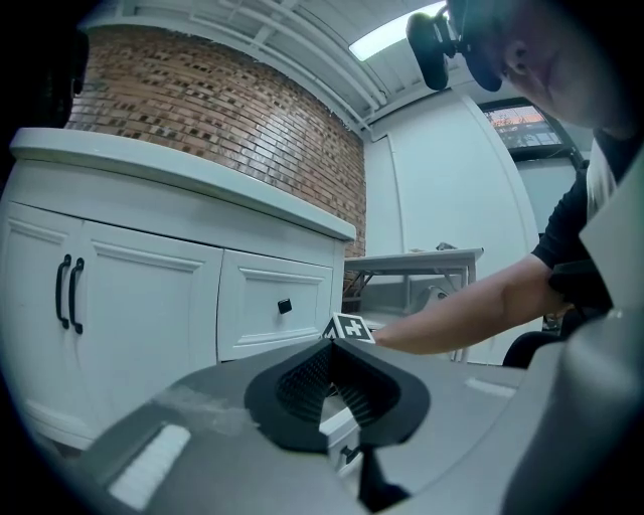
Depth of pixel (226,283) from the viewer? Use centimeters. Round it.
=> 26 cm
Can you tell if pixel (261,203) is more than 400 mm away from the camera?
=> no
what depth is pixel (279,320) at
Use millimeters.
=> 329 mm
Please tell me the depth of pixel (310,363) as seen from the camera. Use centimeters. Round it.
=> 8 cm
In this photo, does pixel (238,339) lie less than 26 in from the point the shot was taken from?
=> yes
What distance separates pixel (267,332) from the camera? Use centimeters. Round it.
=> 31 cm
